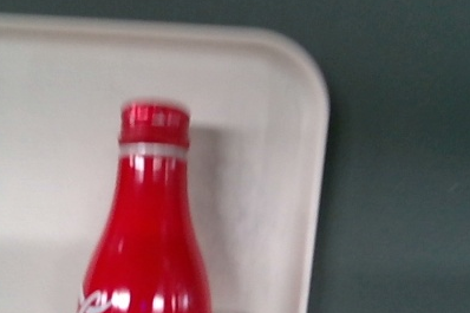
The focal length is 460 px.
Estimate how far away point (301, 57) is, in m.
0.21
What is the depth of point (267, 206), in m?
0.21
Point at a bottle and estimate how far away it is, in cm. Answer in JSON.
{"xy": [144, 306], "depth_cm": 17.1}
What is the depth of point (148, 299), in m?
0.17
